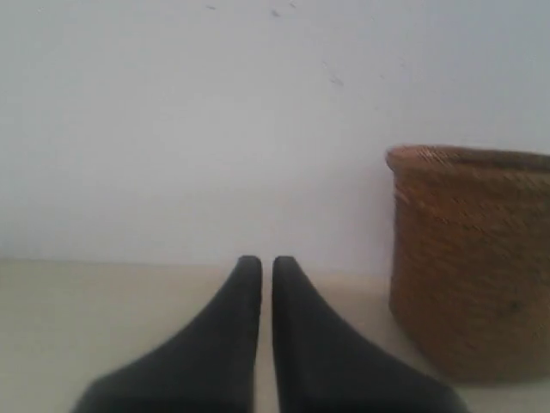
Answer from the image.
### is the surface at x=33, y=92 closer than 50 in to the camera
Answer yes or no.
yes

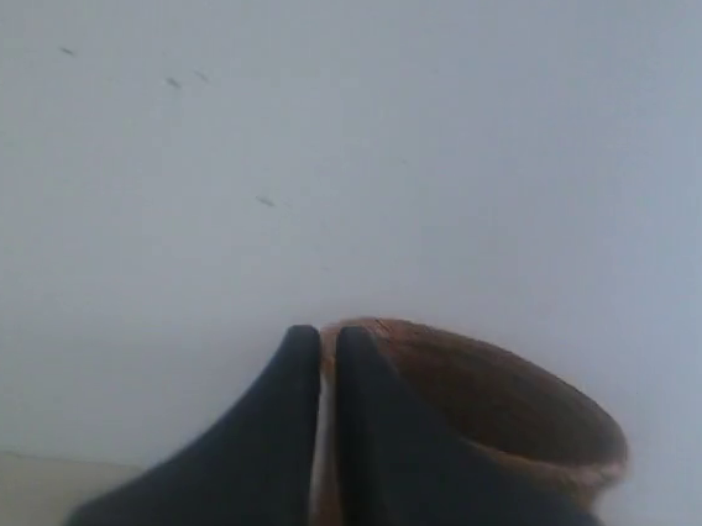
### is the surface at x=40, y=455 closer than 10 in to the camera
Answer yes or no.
no

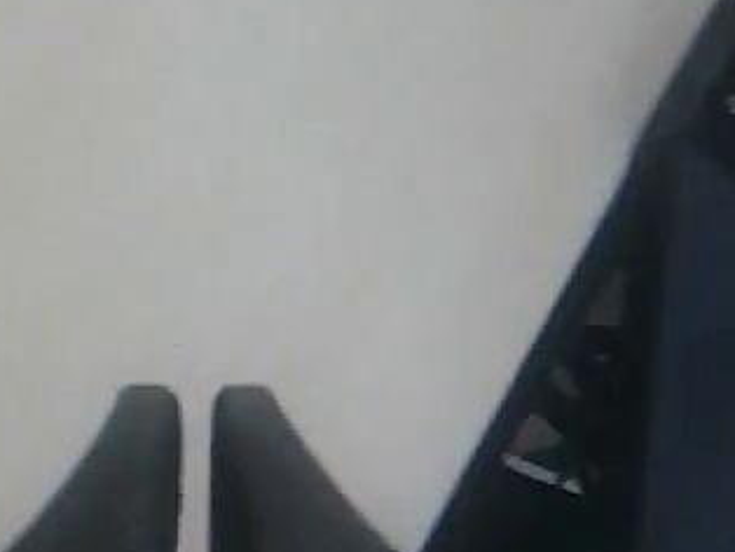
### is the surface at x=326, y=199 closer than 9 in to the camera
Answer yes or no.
no

